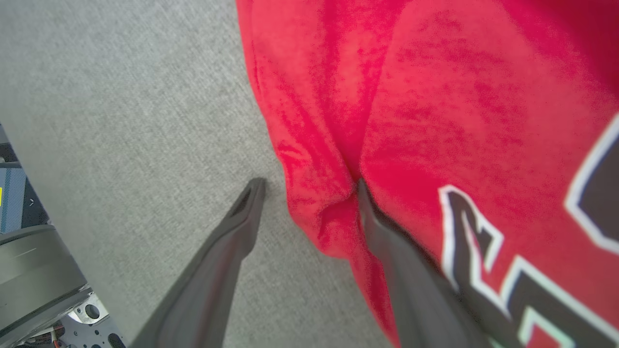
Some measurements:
**Question:** What is the true 3D distance from the spot at column 234, row 99 to the spot at column 137, row 136, in cm?
**Answer:** 4.4

**Question:** From this vantage point, how far off is the spot at column 181, row 241, in cm?
**Answer:** 10.0

**Question:** how far away is the spot at column 278, row 321 from the camera in this shot
Measure in cm.
**Answer:** 10.0

**Question:** Can you measure the spot at column 355, row 307 to the spot at column 77, row 67, in cm?
**Answer:** 15.5

**Question:** How far back from the lens is the spot at column 234, row 99, in cm?
**Answer:** 9.4

